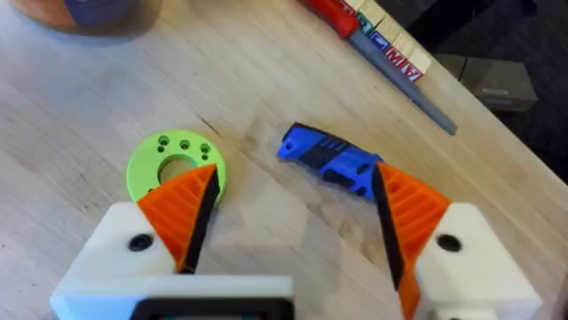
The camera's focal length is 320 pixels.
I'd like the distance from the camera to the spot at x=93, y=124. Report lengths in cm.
30.3
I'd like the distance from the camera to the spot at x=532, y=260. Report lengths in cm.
45.1
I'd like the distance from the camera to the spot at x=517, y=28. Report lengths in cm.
217.4
